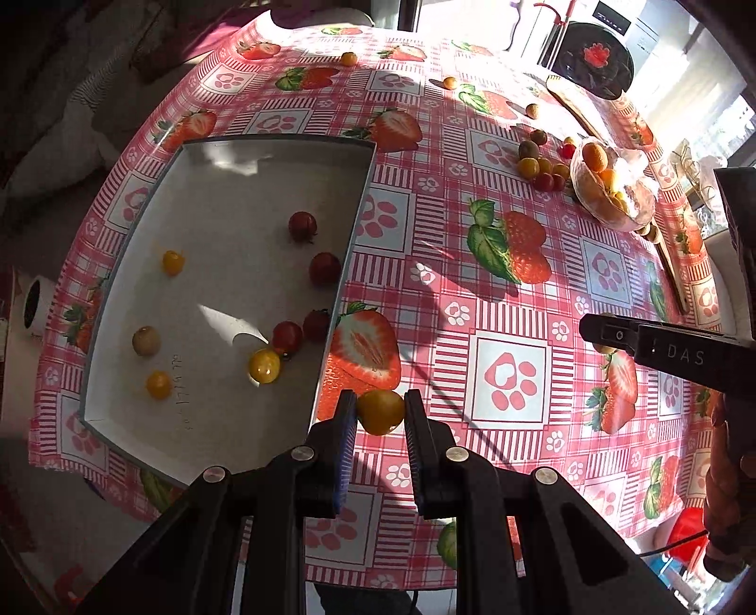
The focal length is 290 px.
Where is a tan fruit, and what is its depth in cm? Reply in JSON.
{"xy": [145, 341], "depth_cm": 17.4}
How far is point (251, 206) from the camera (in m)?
0.230
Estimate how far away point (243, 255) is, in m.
0.217
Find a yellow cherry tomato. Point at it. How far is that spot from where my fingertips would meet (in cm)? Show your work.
Where the fingertips would meet: at (380, 399), depth ≈ 13.1 cm
Yellow cherry tomato: at (380, 410), depth ≈ 11.3 cm
Ahead = object depth - fingertip depth = 11.3 - 13.1 = -1.8 cm
Right of the fingertips ≈ 0.0 cm
Down from the fingertips ≈ 0.0 cm
Straight-line distance = √(ahead² + right² + down²) = √((-1.8)² + 0.0² + 0.0²) = 1.8 cm
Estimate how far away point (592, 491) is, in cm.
18.6
